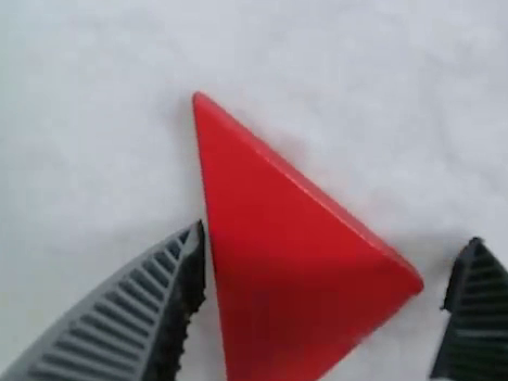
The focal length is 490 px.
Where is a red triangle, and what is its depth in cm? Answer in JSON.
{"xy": [307, 280], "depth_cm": 11.7}
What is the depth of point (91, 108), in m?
0.118
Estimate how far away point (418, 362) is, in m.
0.133
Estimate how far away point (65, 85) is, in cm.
11.6
